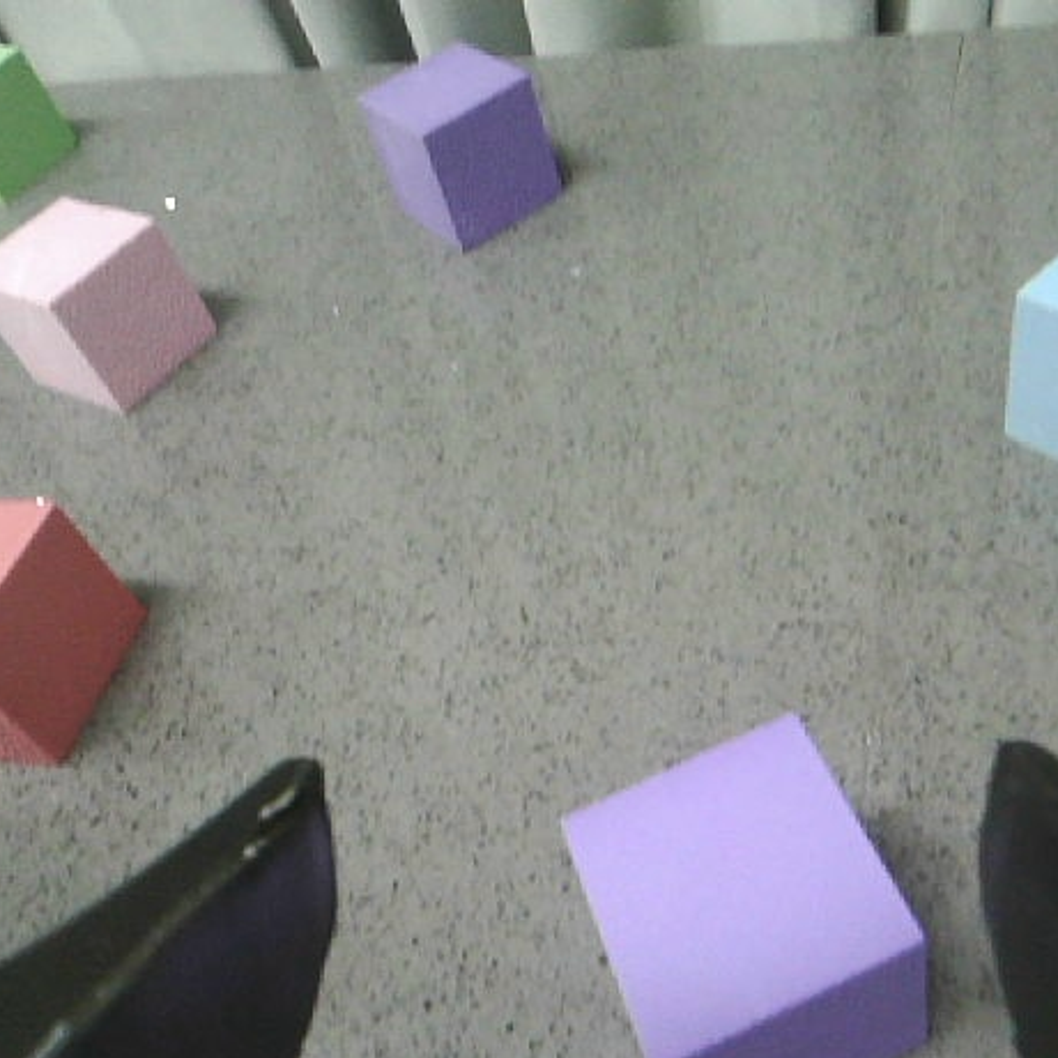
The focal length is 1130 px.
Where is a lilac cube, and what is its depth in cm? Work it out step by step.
Location: (744, 905)
Endpoints: (621, 992), (885, 868)
Span in the image = sqrt((885 - 621)**2 + (992 - 868)**2) = 292 px
Actual span ~ 6.0 cm
Depth = focal length * actual span / span in the image = 1130 * 6.0 / 292 = 23.2 cm
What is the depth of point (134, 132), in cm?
67.7
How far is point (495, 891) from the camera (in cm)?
31.6
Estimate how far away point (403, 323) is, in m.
0.502
